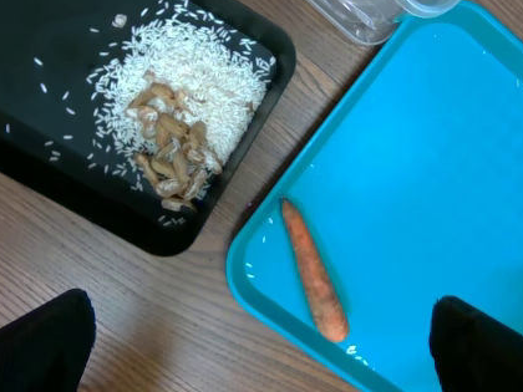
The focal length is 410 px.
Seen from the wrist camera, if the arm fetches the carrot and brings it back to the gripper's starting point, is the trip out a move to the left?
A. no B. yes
A
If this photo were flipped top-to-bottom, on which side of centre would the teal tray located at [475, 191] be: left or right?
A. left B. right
B
